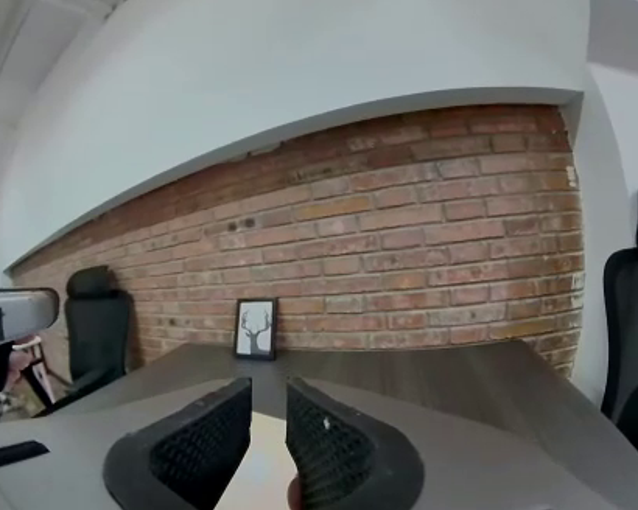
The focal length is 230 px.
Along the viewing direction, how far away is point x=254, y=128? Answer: approx. 22.7 in
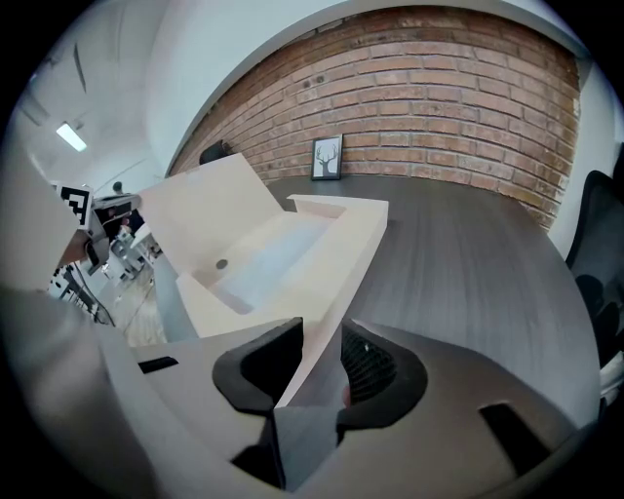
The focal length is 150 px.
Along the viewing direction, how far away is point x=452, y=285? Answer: approx. 6.0 in
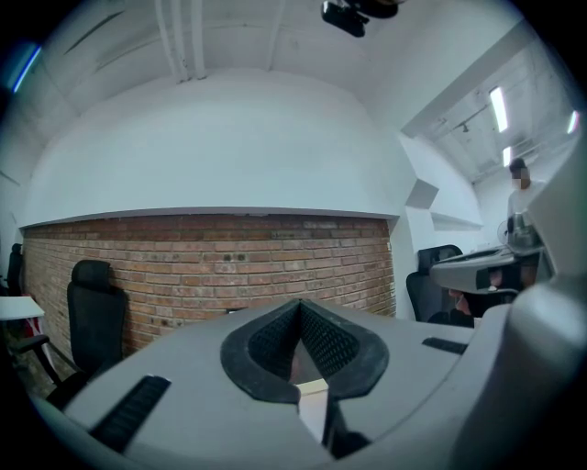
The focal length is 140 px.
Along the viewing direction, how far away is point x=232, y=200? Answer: approx. 23.0 in
